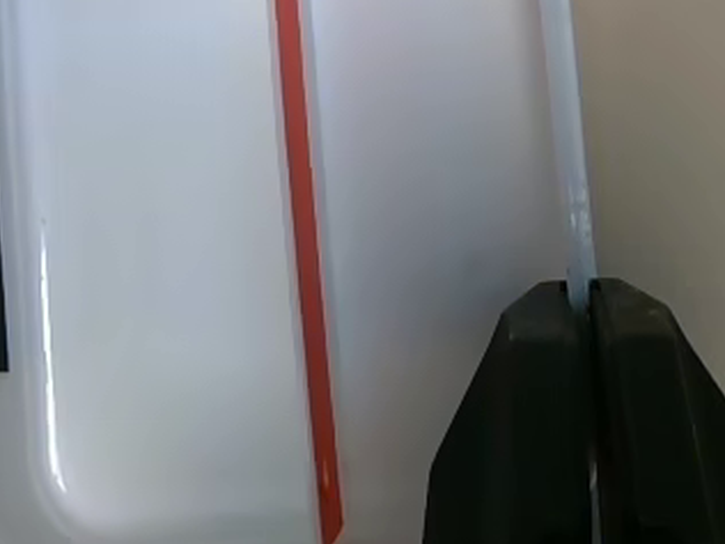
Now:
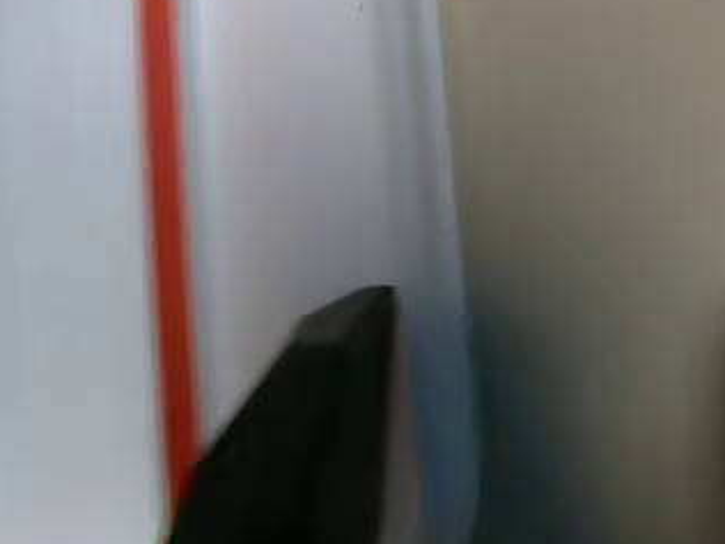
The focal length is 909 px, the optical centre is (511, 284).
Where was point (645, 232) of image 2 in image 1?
out of view
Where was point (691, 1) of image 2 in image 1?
out of view
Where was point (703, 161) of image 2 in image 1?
out of view
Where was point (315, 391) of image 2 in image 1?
on the gripper
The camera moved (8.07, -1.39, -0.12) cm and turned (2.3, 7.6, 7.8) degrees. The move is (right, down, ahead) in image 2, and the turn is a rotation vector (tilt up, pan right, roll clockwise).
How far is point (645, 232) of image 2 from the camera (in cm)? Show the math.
Same point in image 1: out of view, so can't triangulate
Depth by eye: about 12.5 cm
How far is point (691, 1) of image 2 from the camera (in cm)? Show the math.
Same point in image 1: out of view, so can't triangulate
Depth by eye: about 12.9 cm
